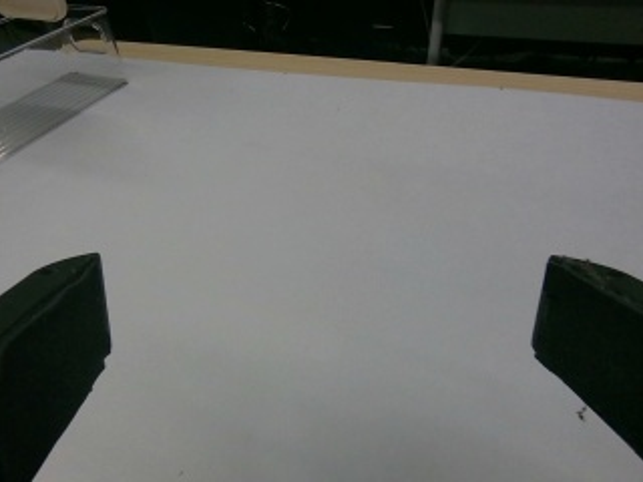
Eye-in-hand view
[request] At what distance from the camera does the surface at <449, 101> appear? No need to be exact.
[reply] Approximately 15 inches.
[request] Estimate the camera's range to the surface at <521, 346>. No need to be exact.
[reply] Approximately 8 inches.
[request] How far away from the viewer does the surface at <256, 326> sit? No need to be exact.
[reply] Approximately 8 inches.
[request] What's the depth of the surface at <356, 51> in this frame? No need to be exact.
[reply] Approximately 73 inches.
